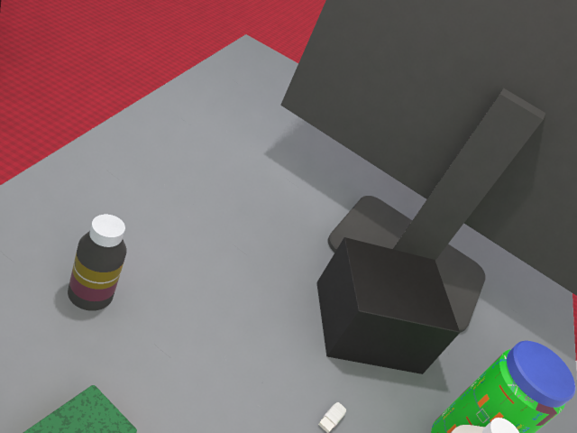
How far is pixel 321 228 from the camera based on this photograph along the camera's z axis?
0.842 metres

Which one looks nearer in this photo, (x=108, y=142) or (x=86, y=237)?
(x=86, y=237)

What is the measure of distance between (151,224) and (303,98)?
27.1 centimetres

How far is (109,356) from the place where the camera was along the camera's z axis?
571mm

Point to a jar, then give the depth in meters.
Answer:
(514, 391), 0.545 meters

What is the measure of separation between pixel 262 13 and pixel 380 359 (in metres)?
2.916

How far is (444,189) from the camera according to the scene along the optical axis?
75.8 cm

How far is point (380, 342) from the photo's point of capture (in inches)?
26.00

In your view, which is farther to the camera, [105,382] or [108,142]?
[108,142]

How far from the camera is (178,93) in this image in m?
0.961

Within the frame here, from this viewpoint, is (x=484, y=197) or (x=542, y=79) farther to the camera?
(x=484, y=197)

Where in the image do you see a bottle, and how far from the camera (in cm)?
[97, 263], 55.8 cm

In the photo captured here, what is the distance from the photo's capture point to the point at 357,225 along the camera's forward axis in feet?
2.826

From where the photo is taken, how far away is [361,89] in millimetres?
777

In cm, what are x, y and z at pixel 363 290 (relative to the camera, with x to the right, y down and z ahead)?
(8.1, 8.0, 64.7)

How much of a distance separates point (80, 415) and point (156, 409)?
0.258ft

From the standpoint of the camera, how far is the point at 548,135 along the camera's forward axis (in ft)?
2.290

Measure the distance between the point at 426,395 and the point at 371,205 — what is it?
320 millimetres

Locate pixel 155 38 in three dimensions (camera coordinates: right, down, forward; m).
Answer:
(-0.581, -0.778, 2.619)
